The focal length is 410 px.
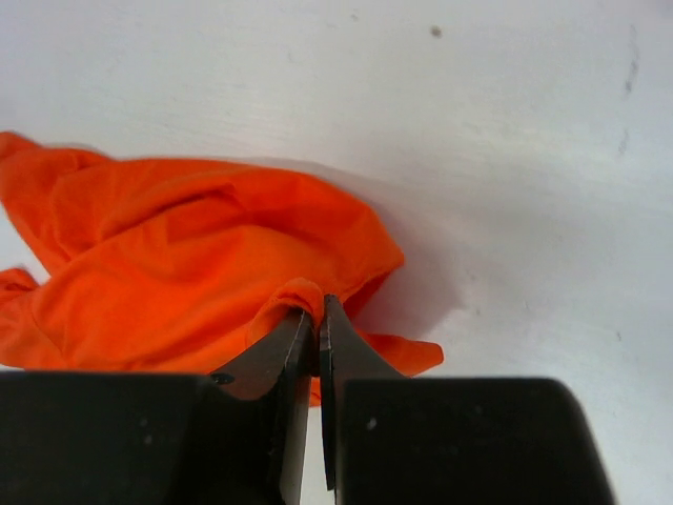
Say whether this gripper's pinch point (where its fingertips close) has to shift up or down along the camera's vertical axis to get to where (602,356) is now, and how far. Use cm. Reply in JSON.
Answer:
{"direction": "down", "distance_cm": 4.4}

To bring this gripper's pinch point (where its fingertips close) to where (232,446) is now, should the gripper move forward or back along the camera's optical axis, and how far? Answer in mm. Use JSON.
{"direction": "back", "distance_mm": 110}

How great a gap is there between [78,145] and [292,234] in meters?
0.245

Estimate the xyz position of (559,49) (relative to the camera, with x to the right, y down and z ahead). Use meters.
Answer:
(0.127, -0.119, 0.232)

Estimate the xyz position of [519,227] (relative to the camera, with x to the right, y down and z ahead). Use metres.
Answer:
(0.115, -0.019, 0.257)

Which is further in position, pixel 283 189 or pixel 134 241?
pixel 134 241

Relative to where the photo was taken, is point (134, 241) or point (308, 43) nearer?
point (308, 43)

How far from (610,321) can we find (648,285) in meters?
0.029

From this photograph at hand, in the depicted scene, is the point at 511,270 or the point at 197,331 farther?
the point at 197,331

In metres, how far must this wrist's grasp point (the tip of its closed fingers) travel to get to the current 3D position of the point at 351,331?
0.044

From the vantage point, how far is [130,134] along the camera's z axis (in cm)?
36.1

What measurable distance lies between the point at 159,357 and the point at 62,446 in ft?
1.201

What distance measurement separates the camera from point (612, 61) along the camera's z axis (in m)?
0.224

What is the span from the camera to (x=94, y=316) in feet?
1.284

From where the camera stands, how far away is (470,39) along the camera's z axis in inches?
9.78

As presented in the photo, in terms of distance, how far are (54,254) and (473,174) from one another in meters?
0.403

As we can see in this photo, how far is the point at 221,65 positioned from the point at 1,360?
0.400m

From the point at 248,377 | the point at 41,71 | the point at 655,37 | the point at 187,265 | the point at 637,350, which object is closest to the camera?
the point at 248,377

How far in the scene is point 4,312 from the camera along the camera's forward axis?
43.3cm

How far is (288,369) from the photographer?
0.083 metres

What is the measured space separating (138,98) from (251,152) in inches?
4.84

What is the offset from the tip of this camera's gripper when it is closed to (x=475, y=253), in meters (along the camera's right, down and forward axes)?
(0.097, -0.020, 0.120)

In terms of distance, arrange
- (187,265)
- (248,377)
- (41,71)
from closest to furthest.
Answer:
(248,377), (187,265), (41,71)

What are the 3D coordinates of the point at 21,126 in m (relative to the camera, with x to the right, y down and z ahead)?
(-0.320, -0.134, 0.413)

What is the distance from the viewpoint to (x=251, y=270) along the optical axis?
1.013ft

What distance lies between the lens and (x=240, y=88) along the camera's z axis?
312 mm

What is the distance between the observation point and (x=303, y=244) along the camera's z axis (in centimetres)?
29.7
